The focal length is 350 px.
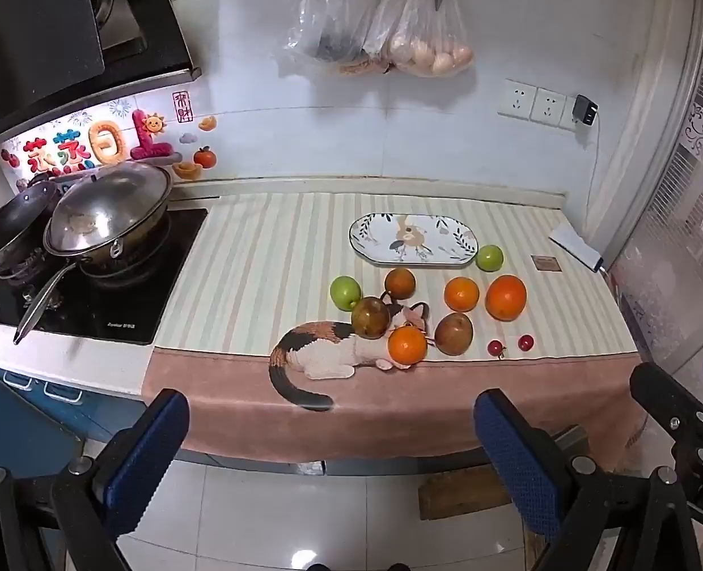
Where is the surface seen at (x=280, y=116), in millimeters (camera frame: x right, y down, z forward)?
(-159, -390, 726)

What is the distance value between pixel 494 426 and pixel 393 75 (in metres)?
0.746

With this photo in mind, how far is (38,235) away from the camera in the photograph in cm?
64.6

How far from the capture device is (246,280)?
2.211 ft

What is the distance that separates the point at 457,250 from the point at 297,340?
15.62 inches

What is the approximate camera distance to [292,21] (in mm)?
465

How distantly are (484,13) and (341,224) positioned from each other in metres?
0.593

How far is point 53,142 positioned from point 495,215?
1.278 metres

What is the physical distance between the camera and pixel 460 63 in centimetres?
55.9

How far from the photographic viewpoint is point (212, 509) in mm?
989

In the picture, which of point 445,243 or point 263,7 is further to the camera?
point 445,243

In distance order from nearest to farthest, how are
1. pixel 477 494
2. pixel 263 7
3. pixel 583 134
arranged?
pixel 263 7
pixel 583 134
pixel 477 494

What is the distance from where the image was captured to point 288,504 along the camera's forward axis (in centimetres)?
103.4

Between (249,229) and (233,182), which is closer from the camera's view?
(249,229)

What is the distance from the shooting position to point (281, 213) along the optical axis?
820 millimetres

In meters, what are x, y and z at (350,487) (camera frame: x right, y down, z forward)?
(0.007, 0.716, 1.090)

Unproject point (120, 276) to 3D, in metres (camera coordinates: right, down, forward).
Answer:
(-0.493, -0.022, 0.629)

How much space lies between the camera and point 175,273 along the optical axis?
0.677 m

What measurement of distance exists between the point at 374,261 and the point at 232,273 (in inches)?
11.37

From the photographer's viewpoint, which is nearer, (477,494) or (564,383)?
(564,383)

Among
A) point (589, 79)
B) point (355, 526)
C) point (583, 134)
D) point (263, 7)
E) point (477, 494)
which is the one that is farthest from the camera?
point (355, 526)

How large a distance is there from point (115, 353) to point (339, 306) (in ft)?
1.434

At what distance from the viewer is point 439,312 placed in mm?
636
